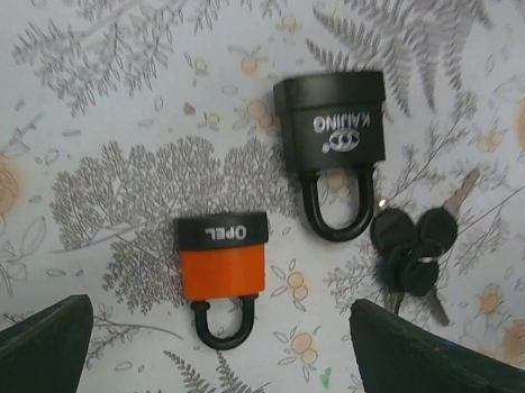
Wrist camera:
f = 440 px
For a person standing opposite the camera and facing it, which side of the orange-bodied padlock at [222, 247] is the black padlock at [328, 112] on from their point of view, left or right? Answer: Left
When handing tools across in bottom-to-top image order, which of the black padlock at [328, 112] or the orange-bodied padlock at [222, 247] passes over last? Answer: The black padlock
After rotating the frame by 180°, which direction from the orange-bodied padlock at [222, 247], left or right, would you look to find the black padlock at [328, 112]? Answer: Left
